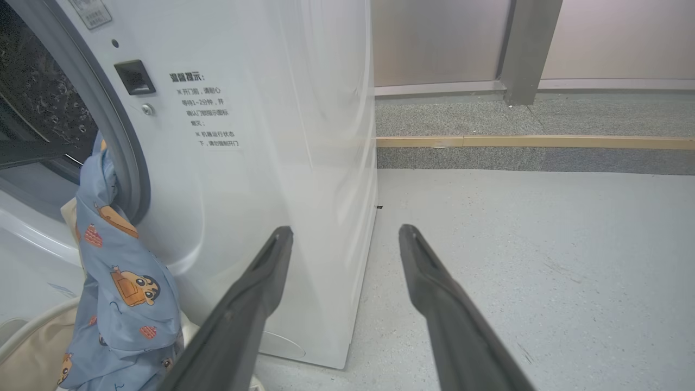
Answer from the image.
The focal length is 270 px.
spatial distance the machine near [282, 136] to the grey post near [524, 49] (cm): 100
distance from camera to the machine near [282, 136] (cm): 19
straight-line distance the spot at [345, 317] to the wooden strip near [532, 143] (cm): 75
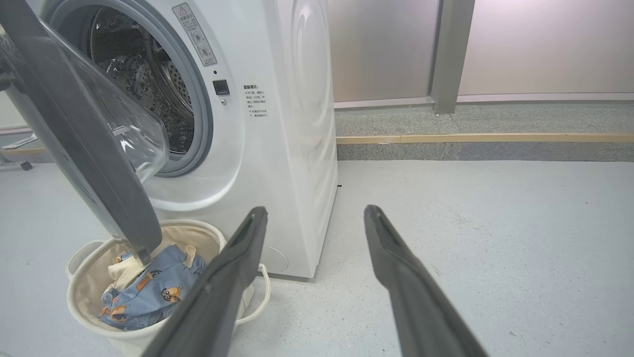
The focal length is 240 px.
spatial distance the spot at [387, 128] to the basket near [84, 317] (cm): 111
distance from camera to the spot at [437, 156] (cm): 104
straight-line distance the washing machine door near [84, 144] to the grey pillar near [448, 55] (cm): 125
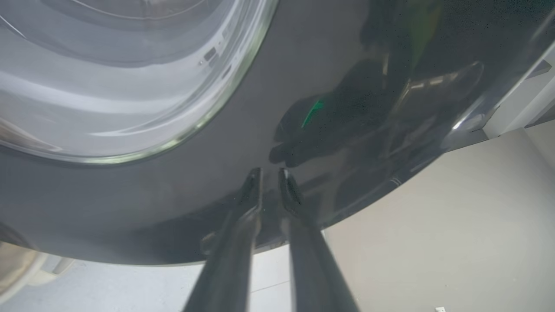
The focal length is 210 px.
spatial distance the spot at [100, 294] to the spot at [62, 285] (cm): 8
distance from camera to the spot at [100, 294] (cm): 46
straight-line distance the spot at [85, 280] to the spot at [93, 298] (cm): 4
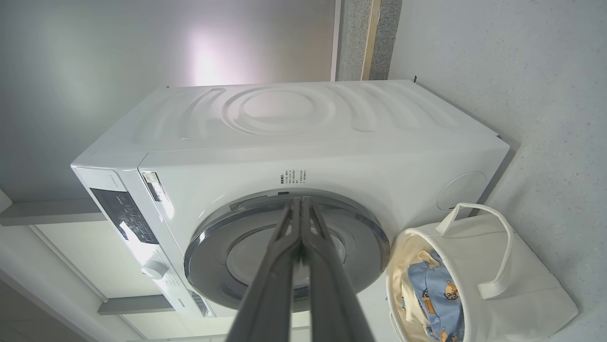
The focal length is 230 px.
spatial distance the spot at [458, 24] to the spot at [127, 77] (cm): 139
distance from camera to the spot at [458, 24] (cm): 59
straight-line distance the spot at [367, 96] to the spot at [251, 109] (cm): 32
